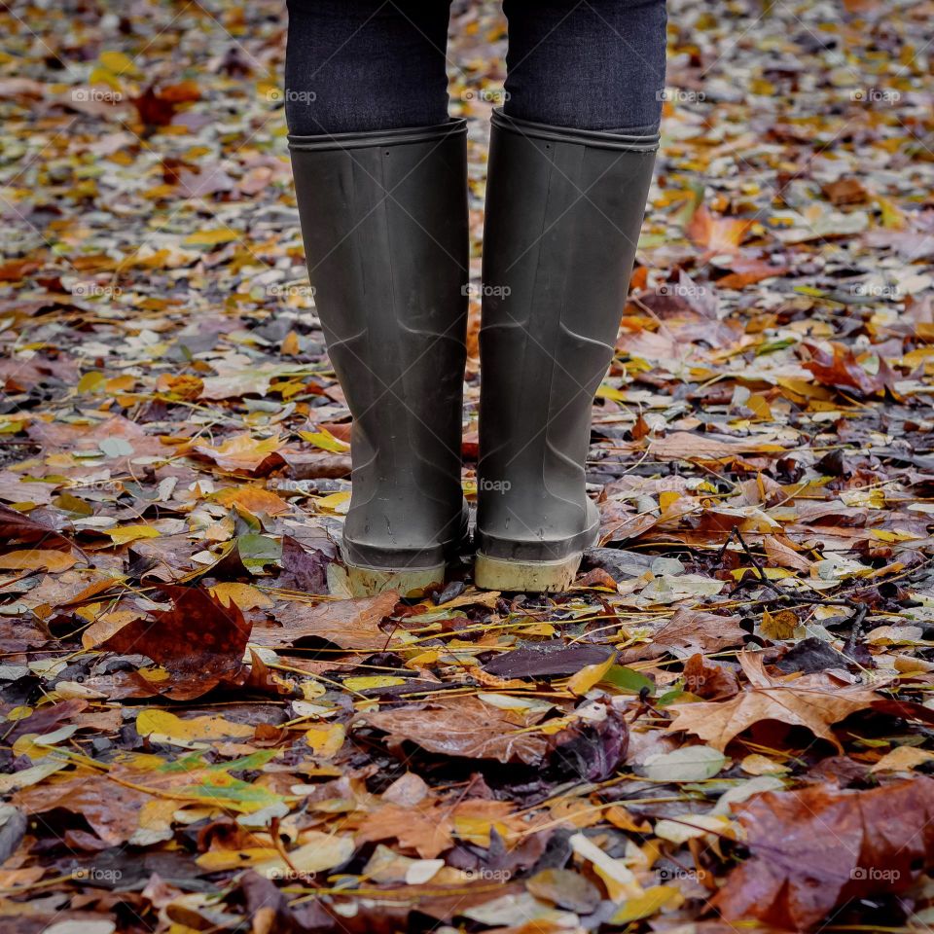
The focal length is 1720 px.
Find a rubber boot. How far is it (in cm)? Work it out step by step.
Location: (549, 338)
Edge pixels: (521, 587), (572, 131)
Size in pixels = √((572 - 521)² + (587 - 131)²) = 459 px
Actual size ≈ 34.6 cm
Depth = focal length · actual size / size in pixels = 1720 · 34.6 / 459 = 129.7 cm
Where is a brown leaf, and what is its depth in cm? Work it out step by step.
Location: (770, 707)
Edge pixels: (668, 727), (877, 696)
Size in pixels = √((877 - 668)² + (727 - 696)²) = 211 px
Actual size ≈ 13.7 cm
Depth = focal length · actual size / size in pixels = 1720 · 13.7 / 211 = 111.7 cm
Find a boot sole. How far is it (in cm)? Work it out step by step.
Location: (392, 579)
Edge pixels: (347, 581), (444, 577)
Size in pixels = √((444 - 347)² + (581 - 577)²) = 97 px
Actual size ≈ 7.6 cm
Depth = focal length · actual size / size in pixels = 1720 · 7.6 / 97 = 134.8 cm
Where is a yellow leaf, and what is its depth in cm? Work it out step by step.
Location: (189, 727)
Edge pixels: (136, 724), (255, 731)
Size in pixels = √((255 - 136)² + (731 - 724)²) = 119 px
Actual size ≈ 8.0 cm
Depth = focal length · actual size / size in pixels = 1720 · 8.0 / 119 = 115.6 cm
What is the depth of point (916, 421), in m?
1.70
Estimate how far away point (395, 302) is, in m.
1.30
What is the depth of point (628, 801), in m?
1.07
